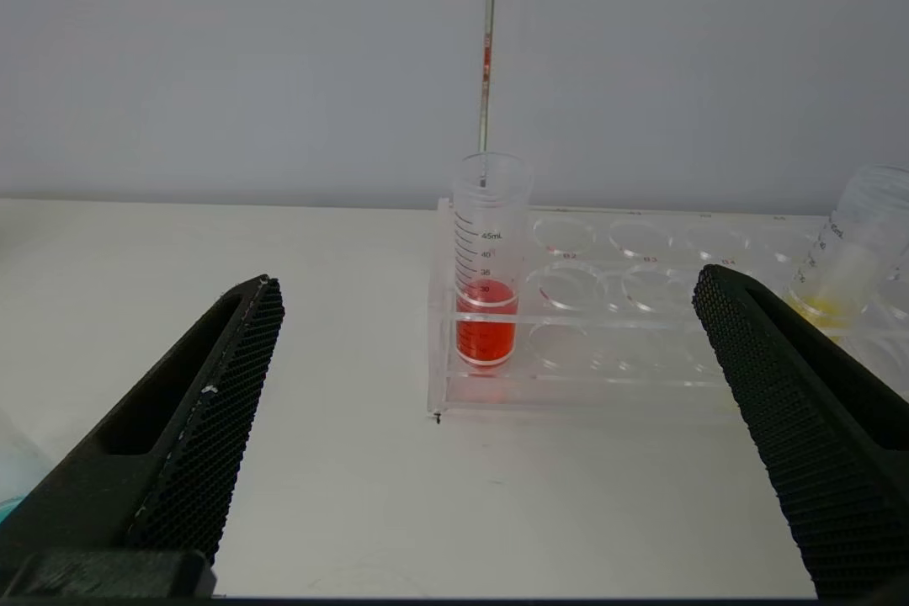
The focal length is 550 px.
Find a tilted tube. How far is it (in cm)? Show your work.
Location: (855, 253)
Edge pixels: (829, 215), (893, 267)
Apparent span = √((893 - 829)² + (267 - 215)²) = 82 px
True span ≈ 3.1 cm
Distance from the camera = focal length · true span / apparent span = 550 · 3.1 / 82 = 20.8 cm
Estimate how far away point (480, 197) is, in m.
0.197
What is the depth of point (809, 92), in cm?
34.3
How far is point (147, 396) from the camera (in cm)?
8.7
